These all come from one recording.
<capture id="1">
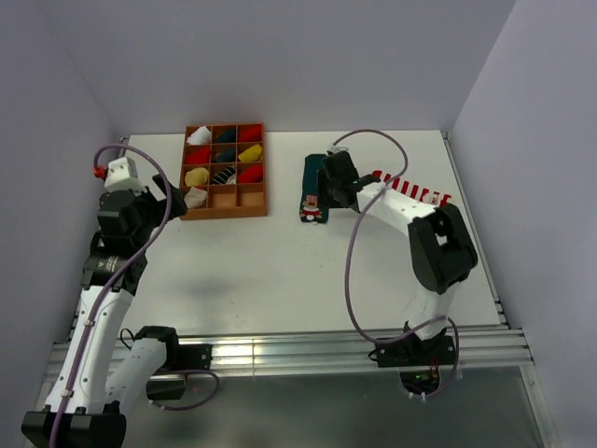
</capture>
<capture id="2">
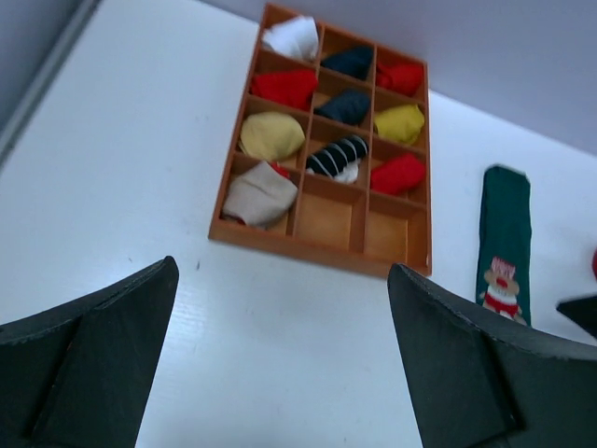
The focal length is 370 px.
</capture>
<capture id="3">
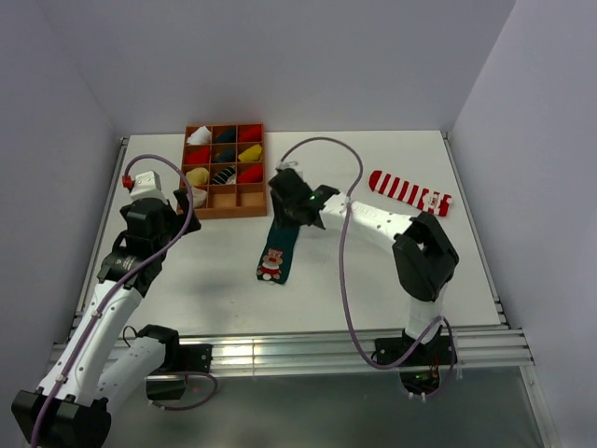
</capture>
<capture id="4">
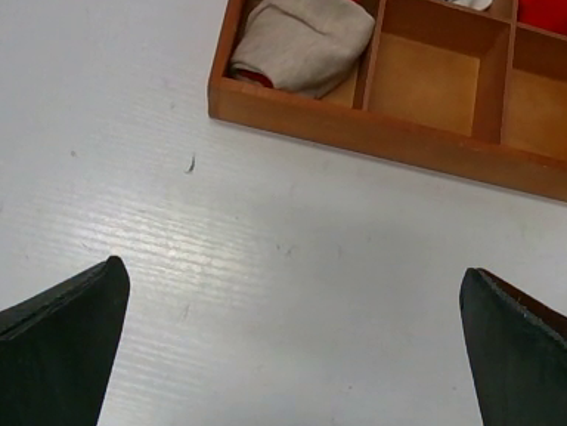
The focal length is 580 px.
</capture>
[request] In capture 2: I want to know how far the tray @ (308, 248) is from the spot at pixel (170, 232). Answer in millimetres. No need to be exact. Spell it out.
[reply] one hundred fifty-six millimetres
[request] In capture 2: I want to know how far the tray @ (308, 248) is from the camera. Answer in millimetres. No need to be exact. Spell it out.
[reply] four hundred three millimetres
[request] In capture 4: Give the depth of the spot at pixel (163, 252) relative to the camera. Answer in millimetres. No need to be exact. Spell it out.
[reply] three hundred forty-six millimetres
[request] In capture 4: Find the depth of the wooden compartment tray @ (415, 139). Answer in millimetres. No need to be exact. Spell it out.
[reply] three hundred thirty-seven millimetres
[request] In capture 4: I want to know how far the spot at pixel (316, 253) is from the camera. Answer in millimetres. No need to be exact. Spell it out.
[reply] three hundred fifty-five millimetres
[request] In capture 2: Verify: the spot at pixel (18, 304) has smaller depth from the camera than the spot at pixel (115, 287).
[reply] no
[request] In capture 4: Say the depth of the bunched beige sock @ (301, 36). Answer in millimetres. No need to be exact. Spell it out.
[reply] three hundred thirty-two millimetres
